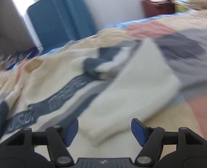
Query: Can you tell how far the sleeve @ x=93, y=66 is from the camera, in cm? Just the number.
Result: 38.2
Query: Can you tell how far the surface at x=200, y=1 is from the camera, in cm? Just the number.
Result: 100.0
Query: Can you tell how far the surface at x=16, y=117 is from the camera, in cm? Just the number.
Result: 39.9
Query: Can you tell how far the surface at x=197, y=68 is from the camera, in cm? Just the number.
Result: 30.7
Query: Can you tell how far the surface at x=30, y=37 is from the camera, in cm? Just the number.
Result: 125.8
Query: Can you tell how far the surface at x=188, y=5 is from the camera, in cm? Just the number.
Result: 104.0
